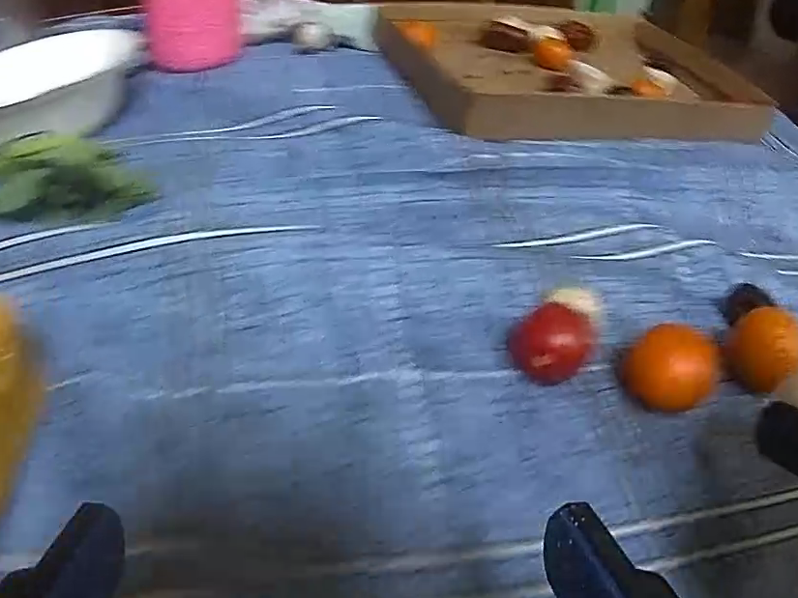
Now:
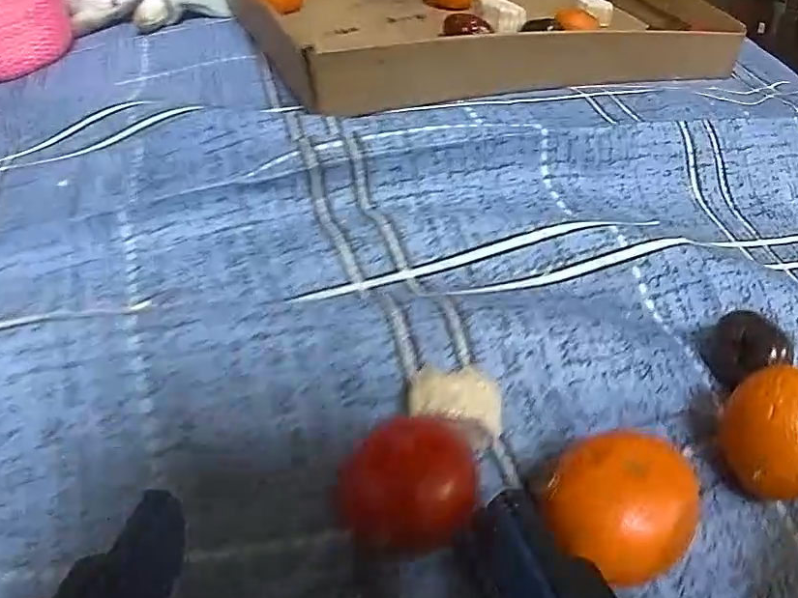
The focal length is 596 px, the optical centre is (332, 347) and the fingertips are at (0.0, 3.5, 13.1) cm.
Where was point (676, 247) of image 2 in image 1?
[707, 246]
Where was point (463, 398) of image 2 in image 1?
[581, 300]
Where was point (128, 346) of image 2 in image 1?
[371, 253]
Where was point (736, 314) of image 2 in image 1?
[742, 285]
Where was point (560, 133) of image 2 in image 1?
[631, 168]
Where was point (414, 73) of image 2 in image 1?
[530, 116]
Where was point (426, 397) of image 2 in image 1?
[559, 296]
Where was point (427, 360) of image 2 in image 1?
[557, 283]
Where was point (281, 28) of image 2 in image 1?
[436, 69]
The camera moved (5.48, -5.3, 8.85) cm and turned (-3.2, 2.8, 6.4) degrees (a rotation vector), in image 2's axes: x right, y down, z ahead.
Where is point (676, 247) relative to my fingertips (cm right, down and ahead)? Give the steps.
Match in image 1: (707, 246)
Lens distortion: too large to triangulate
Depth by eye ≈ 18.0 cm
Right of the camera ≈ 12.0 cm
Down from the camera ≈ -3.5 cm
Offset = (right, down, depth) − fingertips = (12.0, -3.5, 18.0) − (0.0, 3.5, 13.1) = (12.0, -7.0, 4.9) cm
Is that point where the fingertips would close? no
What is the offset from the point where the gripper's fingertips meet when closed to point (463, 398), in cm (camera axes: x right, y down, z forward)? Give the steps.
Match in image 1: (581, 300)
Lens distortion: noticeable, but triangulation still works here
Corrected for the turn = (581, 300) rotated by (3.2, -2.8, -6.4) degrees = (541, 242)
Disparity in y = 242 − 398 = -156 px
Pixels from centre = 242 − 347 = -105 px
Depth = (focal length × move down − pixels from centre × move ahead) / disparity = (596 × (-5.3) − (-105) × 8.85) / (-156) = (-3158.8 − (-929.25)) / (-156) = -2229.55 / (-156) = 14.3 cm
Right of the camera = (x − centre x) × depth / focal length = (463 − 332) × 14.3 / 596 = 3.1 cm
Down from the camera = (y − centre y) × depth / focal length = (398 − 347) × 14.3 / 596 = 1.2 cm
Offset = (right, down, depth) − fingertips = (3.1, 1.2, 14.3) − (0.0, 3.5, 13.1) = (3.1, -2.3, 1.2) cm
Is that point where the fingertips would close? no
